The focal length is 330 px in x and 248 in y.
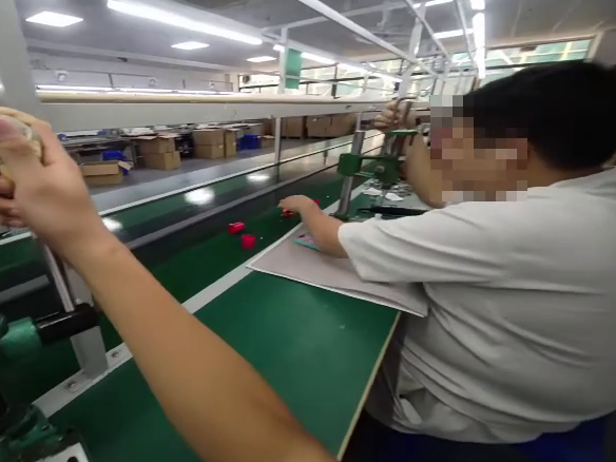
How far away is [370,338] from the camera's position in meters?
0.64

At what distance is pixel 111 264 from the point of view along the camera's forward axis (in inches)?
8.25

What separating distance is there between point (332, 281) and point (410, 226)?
219 mm

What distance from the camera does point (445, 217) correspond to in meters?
0.67

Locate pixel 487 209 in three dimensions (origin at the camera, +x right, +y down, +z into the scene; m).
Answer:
(0.276, -0.051, 0.660)

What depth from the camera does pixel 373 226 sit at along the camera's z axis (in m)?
0.72

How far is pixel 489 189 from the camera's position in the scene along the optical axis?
0.68 meters

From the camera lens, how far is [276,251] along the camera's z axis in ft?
2.96

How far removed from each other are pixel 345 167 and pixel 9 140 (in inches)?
37.46

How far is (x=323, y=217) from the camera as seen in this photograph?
35.86 inches

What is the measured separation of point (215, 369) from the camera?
9.60 inches

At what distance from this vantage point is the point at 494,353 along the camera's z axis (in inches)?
28.89

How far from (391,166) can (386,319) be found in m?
0.54

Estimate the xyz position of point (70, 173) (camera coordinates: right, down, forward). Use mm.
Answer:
(-168, -55, 197)

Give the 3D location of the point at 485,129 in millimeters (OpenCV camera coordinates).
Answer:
(279, -227, 653)
